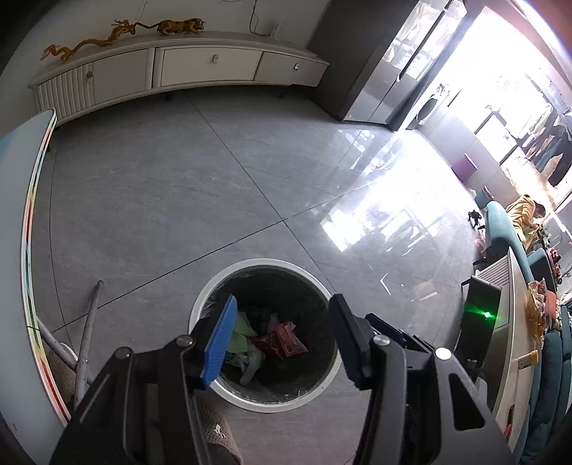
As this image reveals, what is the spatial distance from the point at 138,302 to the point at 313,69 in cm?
164.4

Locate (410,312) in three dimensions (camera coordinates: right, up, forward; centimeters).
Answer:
(53.8, -30.2, 77.8)

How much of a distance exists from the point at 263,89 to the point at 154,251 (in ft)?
4.603

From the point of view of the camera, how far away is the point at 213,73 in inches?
34.51

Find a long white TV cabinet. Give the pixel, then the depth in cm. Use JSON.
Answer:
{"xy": [179, 68], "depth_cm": 73.0}

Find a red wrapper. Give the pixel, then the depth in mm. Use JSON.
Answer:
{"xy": [286, 340], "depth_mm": 397}

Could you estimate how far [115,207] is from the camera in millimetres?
561

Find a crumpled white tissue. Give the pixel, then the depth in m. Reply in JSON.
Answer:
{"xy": [254, 361], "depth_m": 0.409}

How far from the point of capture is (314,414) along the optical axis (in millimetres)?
468

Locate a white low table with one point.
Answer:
[515,322]

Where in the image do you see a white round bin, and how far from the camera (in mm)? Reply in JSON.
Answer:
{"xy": [265, 263], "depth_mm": 362}

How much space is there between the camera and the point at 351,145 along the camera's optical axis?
4.280 feet

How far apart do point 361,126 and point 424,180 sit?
28.39 inches

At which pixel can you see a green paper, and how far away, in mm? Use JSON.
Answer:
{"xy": [240, 338], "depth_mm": 416}

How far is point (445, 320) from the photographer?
842 millimetres

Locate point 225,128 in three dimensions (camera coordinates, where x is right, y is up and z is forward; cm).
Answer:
(-27.9, 54.5, 94.0)

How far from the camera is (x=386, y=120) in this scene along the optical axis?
1.776 metres

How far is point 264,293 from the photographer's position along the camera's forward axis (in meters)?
0.432

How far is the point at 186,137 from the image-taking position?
823 millimetres

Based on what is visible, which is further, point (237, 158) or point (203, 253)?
point (237, 158)

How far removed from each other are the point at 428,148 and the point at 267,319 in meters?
3.194

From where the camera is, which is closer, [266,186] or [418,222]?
[266,186]

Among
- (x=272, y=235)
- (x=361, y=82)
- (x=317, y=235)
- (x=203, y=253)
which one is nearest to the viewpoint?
(x=203, y=253)
